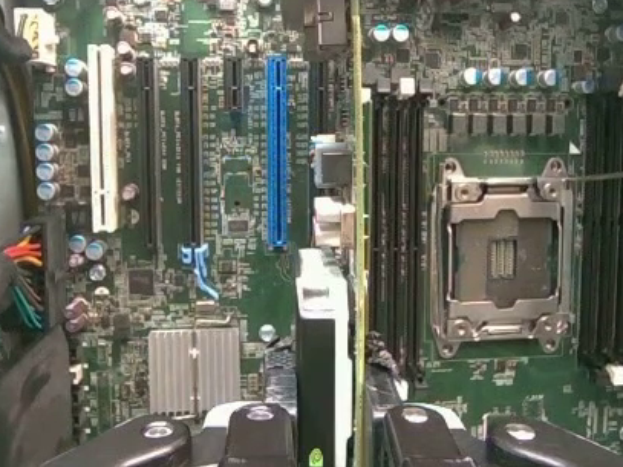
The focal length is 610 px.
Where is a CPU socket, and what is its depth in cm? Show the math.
Pixel: (501, 230)
Endpoints: (499, 177), (502, 338)
Size in pixels = sqrt((502 - 499)**2 + (338 - 177)**2) = 161 px
Physical size ~ 8.3 cm
Distance from the camera = focal length * physical size / size in pixels = 610 * 8.3 / 161 = 31.4 cm
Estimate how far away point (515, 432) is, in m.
0.100
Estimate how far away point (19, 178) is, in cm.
28.1
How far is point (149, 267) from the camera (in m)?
0.295
